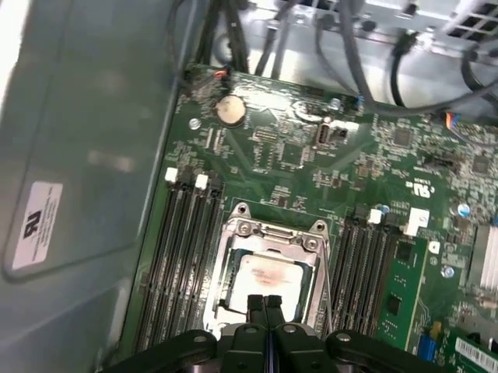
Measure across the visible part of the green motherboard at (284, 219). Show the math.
Physical size ≈ 23.2 cm
Endpoints: (150, 214), (492, 228)
Size in the image = sqrt((492 - 150)^2 + (228 - 214)^2) = 342 px
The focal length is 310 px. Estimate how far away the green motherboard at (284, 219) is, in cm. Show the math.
Distance from the camera = focal length * physical size / size in the image = 310 * 23.2 / 342 = 21.0 cm
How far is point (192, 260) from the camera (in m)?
0.215
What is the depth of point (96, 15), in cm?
11.6
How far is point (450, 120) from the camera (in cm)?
20.1
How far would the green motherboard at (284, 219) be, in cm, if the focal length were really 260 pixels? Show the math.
Distance from the camera = focal length * physical size / size in the image = 260 * 23.2 / 342 = 17.6 cm
